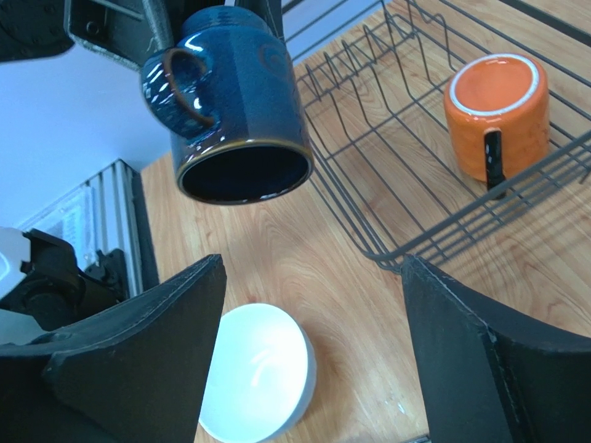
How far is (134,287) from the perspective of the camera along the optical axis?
54.4 centimetres

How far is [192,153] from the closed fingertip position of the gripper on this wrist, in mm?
67

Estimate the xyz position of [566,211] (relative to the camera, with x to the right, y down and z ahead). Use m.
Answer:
(0.254, -0.010, 0.357)

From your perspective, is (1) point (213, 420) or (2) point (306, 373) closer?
(2) point (306, 373)

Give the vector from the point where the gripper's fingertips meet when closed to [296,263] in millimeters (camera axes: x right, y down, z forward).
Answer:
(-5, 32, 312)

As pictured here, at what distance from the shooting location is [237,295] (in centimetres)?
47.6

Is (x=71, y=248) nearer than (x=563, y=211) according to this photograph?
No

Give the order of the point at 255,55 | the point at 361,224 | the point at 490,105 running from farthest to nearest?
1. the point at 361,224
2. the point at 490,105
3. the point at 255,55

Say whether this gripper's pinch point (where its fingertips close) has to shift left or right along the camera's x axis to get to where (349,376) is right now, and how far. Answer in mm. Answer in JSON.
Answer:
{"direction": "right", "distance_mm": 45}

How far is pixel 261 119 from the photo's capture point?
16.6 centimetres

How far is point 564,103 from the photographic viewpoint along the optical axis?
0.387 meters

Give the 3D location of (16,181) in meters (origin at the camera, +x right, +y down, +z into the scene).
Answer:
(-0.480, -0.070, 0.702)

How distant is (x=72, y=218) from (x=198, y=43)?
0.632 metres

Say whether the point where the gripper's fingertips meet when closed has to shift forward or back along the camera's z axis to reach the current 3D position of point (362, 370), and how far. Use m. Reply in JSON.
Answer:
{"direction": "forward", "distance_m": 0.221}

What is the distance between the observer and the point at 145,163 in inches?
29.67

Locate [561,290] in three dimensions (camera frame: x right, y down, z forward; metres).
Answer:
(0.228, 0.059, 0.328)

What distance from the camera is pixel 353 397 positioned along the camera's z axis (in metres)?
0.362

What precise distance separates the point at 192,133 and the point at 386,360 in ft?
0.957

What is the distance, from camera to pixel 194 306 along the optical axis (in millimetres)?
116

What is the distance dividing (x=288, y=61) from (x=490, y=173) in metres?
0.221

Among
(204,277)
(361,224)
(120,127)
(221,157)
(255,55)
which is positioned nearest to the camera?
(204,277)

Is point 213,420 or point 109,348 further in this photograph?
point 213,420

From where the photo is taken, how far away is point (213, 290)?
135 mm

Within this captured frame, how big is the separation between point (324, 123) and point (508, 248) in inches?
11.73

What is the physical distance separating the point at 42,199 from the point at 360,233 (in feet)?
2.023

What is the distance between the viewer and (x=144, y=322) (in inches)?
3.42

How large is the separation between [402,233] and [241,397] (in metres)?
0.235
